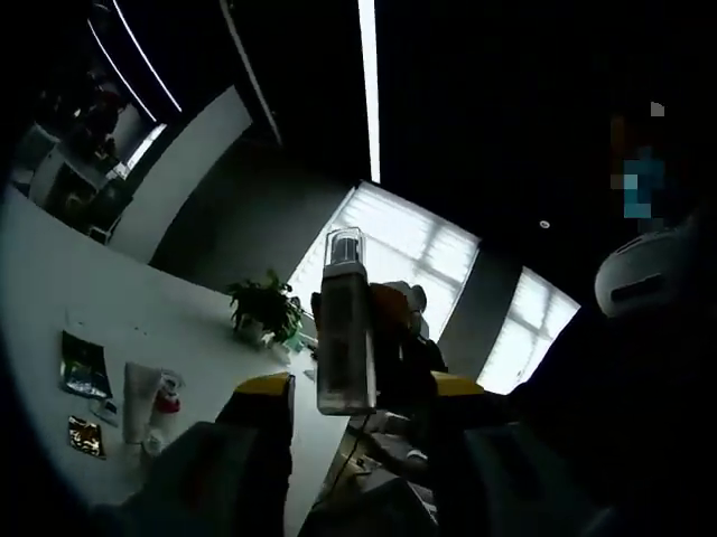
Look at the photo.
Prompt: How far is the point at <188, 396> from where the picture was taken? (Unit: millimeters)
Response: 366

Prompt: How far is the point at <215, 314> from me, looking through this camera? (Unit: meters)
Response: 1.013

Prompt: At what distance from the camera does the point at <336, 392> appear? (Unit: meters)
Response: 0.106

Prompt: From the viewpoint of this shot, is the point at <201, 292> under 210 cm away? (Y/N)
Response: Y.

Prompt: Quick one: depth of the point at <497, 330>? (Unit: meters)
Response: 2.291

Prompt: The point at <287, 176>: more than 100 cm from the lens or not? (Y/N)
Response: Y.

